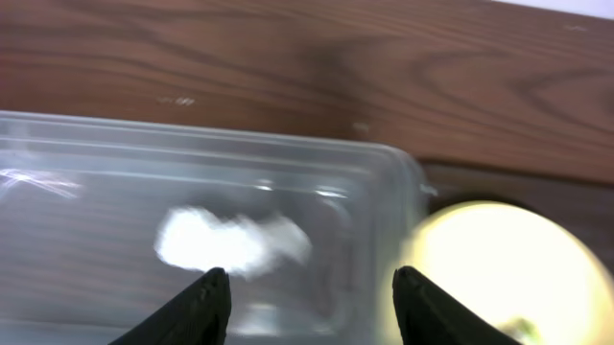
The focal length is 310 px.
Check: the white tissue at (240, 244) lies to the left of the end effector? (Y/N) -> Y.
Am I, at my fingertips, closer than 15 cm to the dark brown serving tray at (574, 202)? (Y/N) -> N.
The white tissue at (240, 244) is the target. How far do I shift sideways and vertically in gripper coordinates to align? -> Left: 5.3 cm and down: 8.3 cm.
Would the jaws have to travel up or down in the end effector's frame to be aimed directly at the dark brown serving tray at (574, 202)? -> Down.
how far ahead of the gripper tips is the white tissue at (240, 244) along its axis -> About 12.0 cm.
